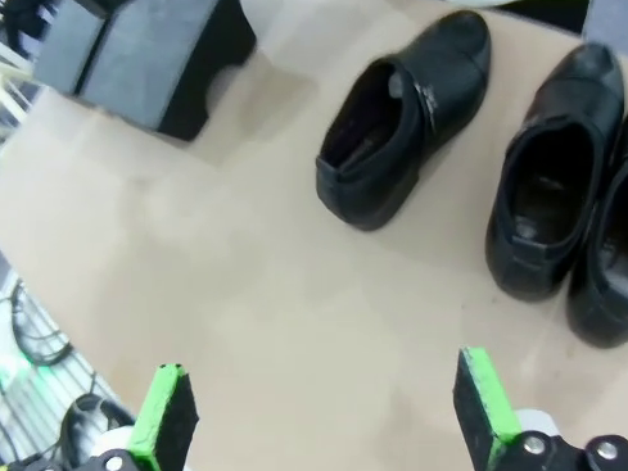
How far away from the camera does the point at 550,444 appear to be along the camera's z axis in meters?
0.084

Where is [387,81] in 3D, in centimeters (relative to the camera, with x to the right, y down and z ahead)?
(6.6, -13.9, 40.4)

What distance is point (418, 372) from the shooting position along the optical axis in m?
0.395

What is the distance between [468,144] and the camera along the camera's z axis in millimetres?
461

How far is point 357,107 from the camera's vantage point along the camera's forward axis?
0.400m

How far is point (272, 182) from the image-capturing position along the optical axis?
0.546 m

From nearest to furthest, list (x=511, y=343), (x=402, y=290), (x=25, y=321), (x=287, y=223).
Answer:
(x=511, y=343) → (x=402, y=290) → (x=287, y=223) → (x=25, y=321)

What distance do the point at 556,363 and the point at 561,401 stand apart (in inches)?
1.23

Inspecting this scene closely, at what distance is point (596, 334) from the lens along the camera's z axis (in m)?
0.304

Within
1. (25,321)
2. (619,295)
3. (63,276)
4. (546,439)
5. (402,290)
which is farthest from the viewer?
(25,321)

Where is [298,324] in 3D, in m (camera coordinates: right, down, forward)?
(-0.016, 0.091, 0.476)

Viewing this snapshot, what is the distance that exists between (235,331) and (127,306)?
173 mm

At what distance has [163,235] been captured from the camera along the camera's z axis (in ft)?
1.901

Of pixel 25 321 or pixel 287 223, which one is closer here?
pixel 287 223

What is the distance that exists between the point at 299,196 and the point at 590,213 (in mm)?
323

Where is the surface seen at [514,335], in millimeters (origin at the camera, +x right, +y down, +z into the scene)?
(170, 83, 366)

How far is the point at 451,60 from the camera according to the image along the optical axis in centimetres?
40.6

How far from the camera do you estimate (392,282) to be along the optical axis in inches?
17.48

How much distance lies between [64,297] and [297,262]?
1.230 ft

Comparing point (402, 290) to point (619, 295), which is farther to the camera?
point (402, 290)

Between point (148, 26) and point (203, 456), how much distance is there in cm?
51.1

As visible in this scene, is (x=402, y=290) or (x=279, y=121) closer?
(x=402, y=290)

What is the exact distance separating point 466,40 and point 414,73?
0.095m
